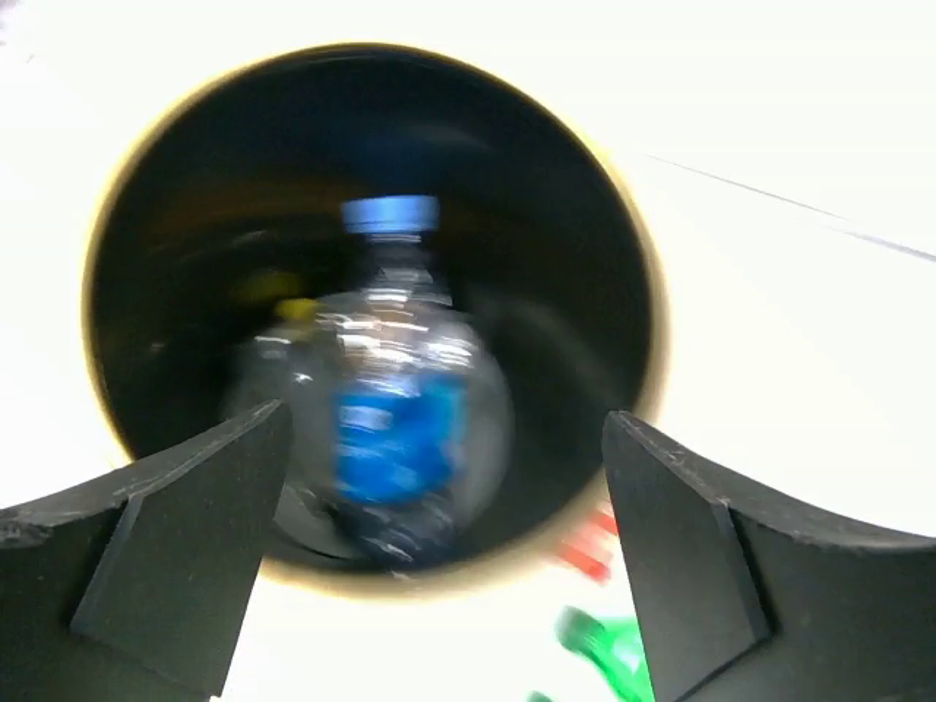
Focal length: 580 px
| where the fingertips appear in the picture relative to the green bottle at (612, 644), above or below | above |
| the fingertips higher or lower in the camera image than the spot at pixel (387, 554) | higher |
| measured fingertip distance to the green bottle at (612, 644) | 14 in |
